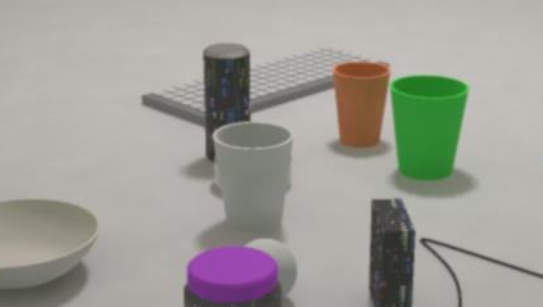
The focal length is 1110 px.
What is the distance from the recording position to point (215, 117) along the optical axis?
50.04 inches

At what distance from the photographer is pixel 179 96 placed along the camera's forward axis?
147.8 centimetres

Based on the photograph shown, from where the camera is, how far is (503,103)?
1506mm

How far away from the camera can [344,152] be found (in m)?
1.331

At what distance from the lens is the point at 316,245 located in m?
1.089

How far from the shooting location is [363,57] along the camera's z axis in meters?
1.659

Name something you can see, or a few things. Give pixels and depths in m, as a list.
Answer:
- box [392, 261]: 0.919 m
- cup [428, 123]: 1.211 m

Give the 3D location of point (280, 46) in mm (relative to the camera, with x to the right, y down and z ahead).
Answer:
(15, -170, 1775)

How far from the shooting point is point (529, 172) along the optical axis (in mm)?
1266

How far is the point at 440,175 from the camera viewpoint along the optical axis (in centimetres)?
124.5

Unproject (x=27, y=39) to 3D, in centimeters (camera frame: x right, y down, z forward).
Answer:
(-38.8, -18.3, 181.4)
